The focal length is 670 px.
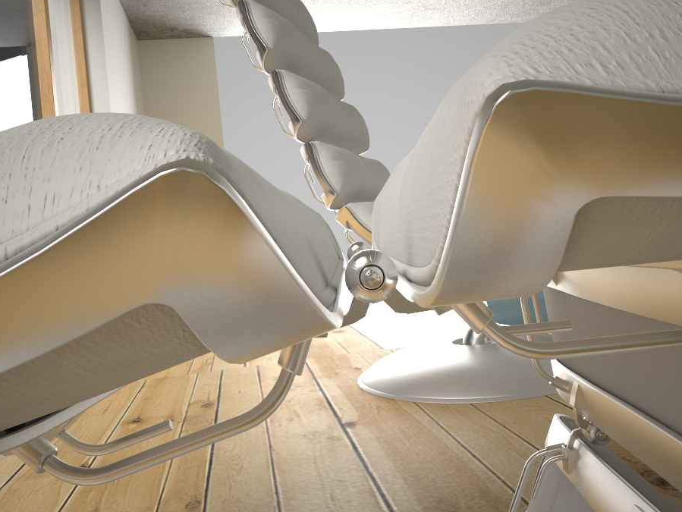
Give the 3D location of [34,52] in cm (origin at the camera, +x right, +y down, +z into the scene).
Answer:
(-153, -101, 332)

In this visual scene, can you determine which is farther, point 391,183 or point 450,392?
point 450,392

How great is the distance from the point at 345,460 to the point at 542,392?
1.44ft

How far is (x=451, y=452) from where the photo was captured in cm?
99

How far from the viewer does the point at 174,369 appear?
1.91 meters

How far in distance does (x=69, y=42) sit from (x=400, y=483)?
4054 mm

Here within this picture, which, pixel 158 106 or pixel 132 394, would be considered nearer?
pixel 132 394

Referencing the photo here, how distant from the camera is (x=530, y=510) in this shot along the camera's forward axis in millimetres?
621

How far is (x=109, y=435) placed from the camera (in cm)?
128

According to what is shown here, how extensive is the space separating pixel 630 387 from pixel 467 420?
726 mm

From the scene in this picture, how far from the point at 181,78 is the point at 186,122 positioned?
0.44 meters

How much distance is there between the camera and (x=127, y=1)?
555 cm

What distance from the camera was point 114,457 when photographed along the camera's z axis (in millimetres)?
1144

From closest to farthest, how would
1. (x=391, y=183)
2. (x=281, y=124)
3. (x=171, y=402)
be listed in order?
(x=391, y=183)
(x=281, y=124)
(x=171, y=402)

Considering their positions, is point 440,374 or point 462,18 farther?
point 462,18

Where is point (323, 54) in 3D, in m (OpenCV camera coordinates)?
(-0.04, -0.49, 1.62)

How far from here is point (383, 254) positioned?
0.82ft

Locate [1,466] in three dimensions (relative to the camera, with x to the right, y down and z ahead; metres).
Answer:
(-0.57, 0.35, 1.15)

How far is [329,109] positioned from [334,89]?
35 cm

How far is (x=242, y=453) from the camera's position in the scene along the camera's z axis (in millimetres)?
1091

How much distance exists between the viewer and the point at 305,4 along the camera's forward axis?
6016mm

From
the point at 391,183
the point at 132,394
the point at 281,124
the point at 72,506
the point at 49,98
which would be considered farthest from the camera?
the point at 49,98

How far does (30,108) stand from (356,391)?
8.20 feet
